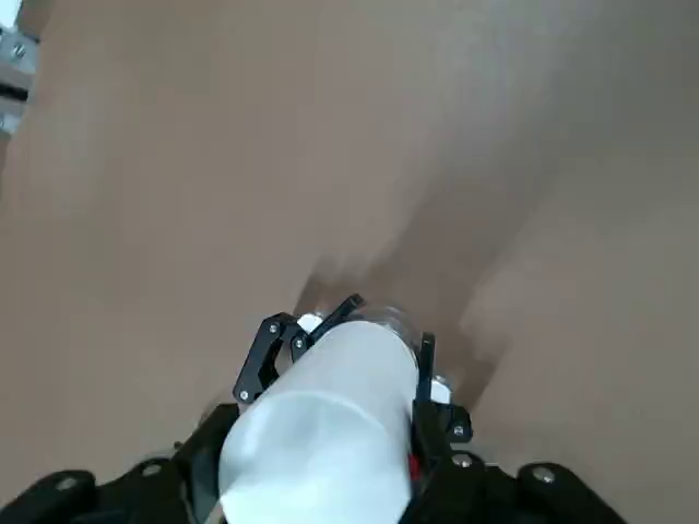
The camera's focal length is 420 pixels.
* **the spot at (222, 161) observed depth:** 30.6 centimeters
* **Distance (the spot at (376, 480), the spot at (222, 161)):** 25.4 centimeters
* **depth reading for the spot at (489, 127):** 26.4 centimeters
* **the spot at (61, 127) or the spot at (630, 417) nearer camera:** The spot at (630, 417)
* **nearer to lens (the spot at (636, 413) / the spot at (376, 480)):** The spot at (376, 480)
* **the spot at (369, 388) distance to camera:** 12.8 centimeters
